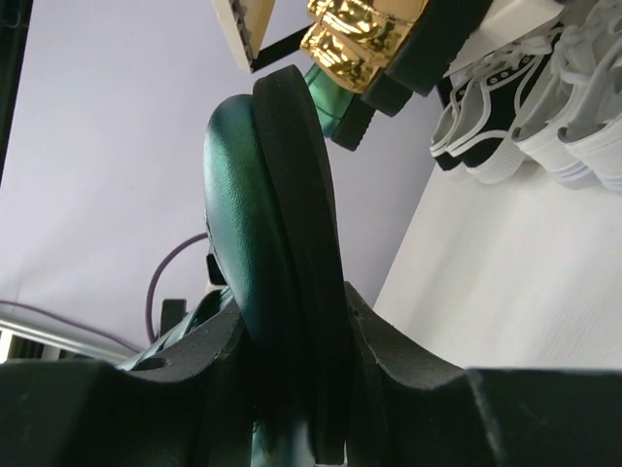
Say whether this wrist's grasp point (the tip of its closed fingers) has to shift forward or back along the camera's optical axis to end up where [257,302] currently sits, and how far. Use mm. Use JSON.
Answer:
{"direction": "back", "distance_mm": 65}

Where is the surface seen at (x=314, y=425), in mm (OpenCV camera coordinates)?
(1, 46, 91)

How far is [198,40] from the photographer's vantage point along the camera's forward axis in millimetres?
812

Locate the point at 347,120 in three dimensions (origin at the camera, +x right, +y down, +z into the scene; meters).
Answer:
(0.044, -0.140, 0.458)

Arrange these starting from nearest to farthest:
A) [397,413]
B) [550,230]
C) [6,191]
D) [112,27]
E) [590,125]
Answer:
[397,413], [590,125], [550,230], [112,27], [6,191]

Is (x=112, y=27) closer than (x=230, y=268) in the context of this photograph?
No

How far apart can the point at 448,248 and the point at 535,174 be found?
0.670 feet

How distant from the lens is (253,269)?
3.17 inches

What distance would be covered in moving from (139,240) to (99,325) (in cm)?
26.1

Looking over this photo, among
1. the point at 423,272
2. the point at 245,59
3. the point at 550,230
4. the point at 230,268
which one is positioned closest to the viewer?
the point at 230,268

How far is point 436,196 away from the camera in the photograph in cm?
78.4

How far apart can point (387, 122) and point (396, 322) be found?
0.448m

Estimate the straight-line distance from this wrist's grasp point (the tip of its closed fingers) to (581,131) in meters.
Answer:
0.290

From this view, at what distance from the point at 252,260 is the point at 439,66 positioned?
0.223m

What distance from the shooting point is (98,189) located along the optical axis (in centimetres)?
88.7

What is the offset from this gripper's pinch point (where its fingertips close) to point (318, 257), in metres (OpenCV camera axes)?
(0.005, -0.016, -0.068)

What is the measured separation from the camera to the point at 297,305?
83 millimetres

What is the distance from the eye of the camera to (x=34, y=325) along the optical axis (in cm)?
96.3

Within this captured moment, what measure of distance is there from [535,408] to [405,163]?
0.912 metres

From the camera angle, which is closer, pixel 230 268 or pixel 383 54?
pixel 230 268

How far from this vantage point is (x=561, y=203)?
43.9 cm

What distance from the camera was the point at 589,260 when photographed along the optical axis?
1.236 ft

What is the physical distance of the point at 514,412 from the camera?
0.031 m

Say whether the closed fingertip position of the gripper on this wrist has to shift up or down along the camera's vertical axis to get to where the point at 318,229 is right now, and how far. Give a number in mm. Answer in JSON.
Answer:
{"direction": "up", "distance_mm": 22}

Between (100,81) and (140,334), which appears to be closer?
(100,81)

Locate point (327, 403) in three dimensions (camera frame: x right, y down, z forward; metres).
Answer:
(0.004, 0.039, 0.090)

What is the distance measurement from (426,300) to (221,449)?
2.164 ft
